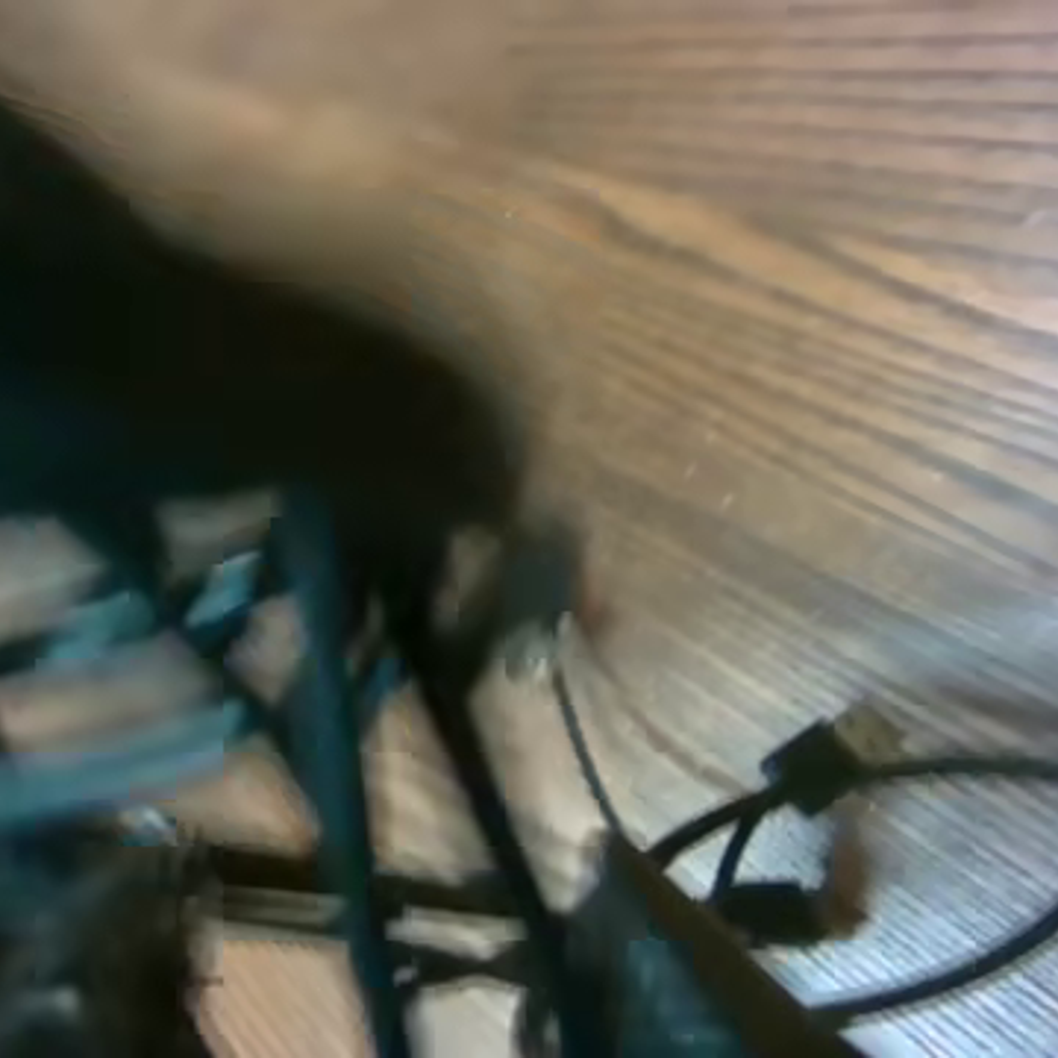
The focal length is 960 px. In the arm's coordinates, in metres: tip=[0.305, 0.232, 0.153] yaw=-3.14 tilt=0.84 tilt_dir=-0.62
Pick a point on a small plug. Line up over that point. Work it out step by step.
Small plug: at (824, 762)
Where the gripper would land: (891, 688)
Offset right in the picture ≈ -0.015 m
Offset up in the picture ≈ -0.019 m
Picture right, in the arm's axes = (cos(yaw), sin(yaw)) = (cos(-3.14), sin(-3.14)) = (-1.000, -0.002)
Picture up, in the arm's axes = (-sin(yaw), cos(yaw)) = (0.002, -1.000)
Move = offset right × picture right + offset up × picture up = -0.015 × (-1.000, -0.002) + (-0.019) × (0.002, -1.000) = (0.015, 0.019) m
Goal = tip + move = (0.305, 0.232) + (0.015, 0.019) = (0.320, 0.251) m
Distance to move = √(0.015² + 0.019²) = 0.024 m
Lined up to begin with (within 0.02 m)? 0.024 ≥ 0.02, so no
